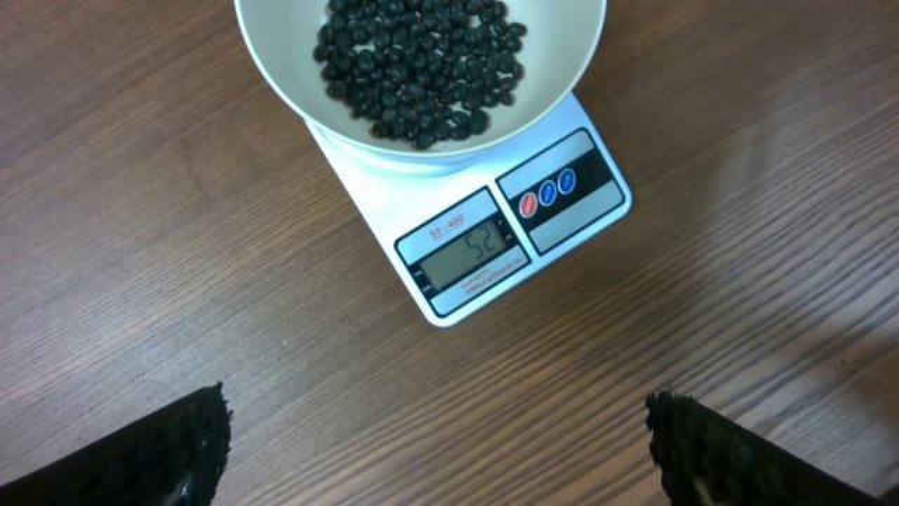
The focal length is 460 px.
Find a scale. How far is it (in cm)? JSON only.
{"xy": [472, 225], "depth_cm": 27.9}
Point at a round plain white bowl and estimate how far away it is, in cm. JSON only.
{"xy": [283, 23], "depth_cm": 23.4}
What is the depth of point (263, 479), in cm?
28.0
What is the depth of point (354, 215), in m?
0.295
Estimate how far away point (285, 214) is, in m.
0.293
